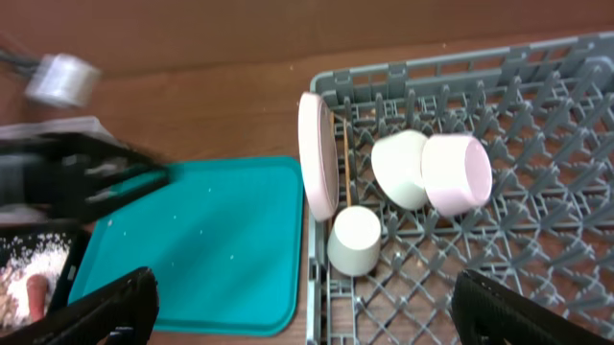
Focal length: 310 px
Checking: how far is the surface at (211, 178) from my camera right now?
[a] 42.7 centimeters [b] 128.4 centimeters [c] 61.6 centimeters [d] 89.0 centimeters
[c] 61.6 centimeters

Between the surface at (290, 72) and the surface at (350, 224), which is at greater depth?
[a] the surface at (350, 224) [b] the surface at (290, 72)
[b] the surface at (290, 72)

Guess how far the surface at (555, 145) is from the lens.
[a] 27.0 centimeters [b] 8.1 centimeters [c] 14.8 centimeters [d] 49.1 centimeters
[d] 49.1 centimeters

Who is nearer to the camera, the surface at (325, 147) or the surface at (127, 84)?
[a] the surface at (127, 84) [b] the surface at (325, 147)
[b] the surface at (325, 147)

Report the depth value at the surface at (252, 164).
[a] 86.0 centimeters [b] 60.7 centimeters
[b] 60.7 centimeters

